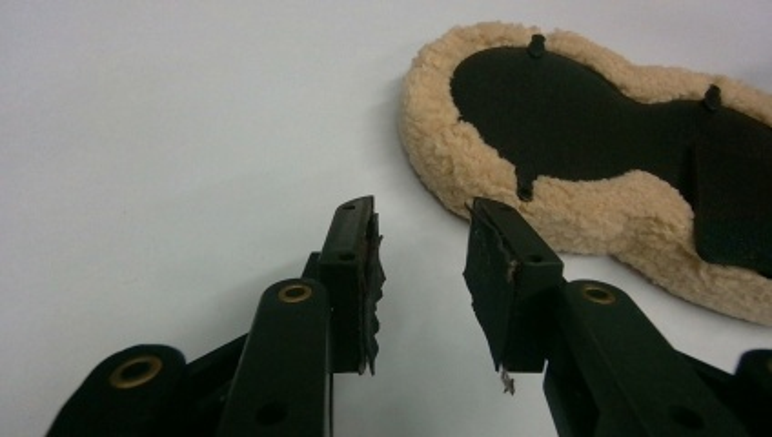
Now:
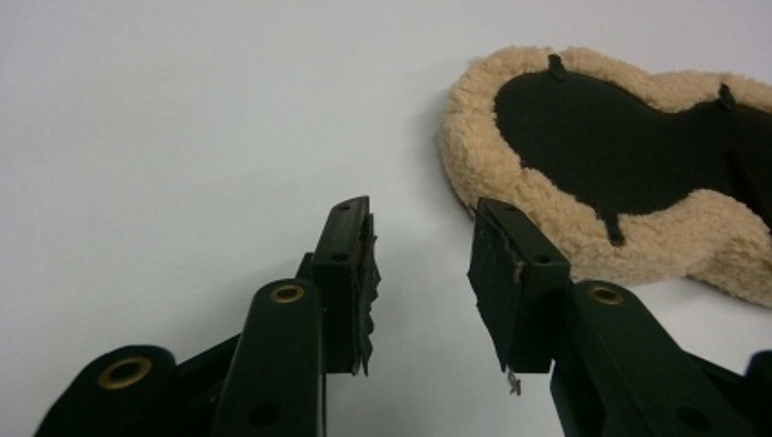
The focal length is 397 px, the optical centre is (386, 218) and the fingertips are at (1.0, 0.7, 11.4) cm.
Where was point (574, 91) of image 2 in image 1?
[549, 71]
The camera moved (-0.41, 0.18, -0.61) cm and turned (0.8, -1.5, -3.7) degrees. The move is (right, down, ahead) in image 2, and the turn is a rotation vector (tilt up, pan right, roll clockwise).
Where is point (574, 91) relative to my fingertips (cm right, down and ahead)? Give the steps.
Match in image 1: (549, 71)
Lens distortion: small
Corrected for the turn = (549, 71) rotated by (-0.8, 1.5, 3.7) degrees = (570, 87)
Parallax in x = 570 - 574 = -4 px, too small to triangulate
Estimated depth ≈ 18.9 cm
Right of the camera = (x - centre x) × depth / focal length = (574 - 386) × 18.9 / 397 = 9.0 cm
Down from the camera = (y - centre y) × depth / focal length = (91 - 218) × 18.9 / 397 = -6.0 cm
Offset = (right, down, depth) - fingertips = (9.0, -6.0, 18.9) - (1.0, 0.7, 11.4) = (8.0, -6.7, 7.5) cm
Between the fingers? no
